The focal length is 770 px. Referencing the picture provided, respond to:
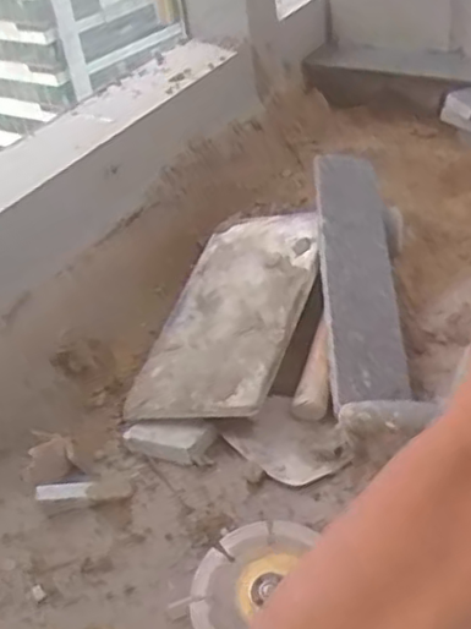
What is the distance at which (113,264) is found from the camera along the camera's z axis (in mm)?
996

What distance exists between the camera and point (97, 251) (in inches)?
38.92

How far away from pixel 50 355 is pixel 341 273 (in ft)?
1.145

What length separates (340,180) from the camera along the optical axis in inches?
37.36

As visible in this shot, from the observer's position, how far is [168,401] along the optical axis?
0.746 meters

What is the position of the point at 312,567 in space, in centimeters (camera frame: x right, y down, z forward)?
(3.6, 11.9, 36.0)

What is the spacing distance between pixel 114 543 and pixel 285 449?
17.8 centimetres

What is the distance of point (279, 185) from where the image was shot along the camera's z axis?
1135mm

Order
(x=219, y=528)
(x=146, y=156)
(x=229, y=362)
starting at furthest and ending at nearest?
(x=146, y=156), (x=229, y=362), (x=219, y=528)

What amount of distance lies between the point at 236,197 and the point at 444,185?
0.303 metres

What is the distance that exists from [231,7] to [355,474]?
0.921 m

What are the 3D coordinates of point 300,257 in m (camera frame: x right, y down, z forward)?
(0.074, -0.065, 0.876)

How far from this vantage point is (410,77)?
1227 mm

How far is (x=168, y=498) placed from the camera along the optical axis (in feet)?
2.314

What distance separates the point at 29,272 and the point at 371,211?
1.362ft

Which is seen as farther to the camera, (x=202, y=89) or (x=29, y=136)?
(x=202, y=89)

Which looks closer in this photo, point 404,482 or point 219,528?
point 404,482

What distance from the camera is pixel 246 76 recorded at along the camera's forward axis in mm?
1179

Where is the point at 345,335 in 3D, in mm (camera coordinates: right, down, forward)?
(111, 22, 775)

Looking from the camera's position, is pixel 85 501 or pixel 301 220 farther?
pixel 301 220

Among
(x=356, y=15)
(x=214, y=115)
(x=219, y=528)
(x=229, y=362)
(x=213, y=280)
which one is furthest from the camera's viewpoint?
(x=356, y=15)

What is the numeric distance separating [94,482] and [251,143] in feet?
2.151

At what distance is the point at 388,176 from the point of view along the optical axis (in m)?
1.096
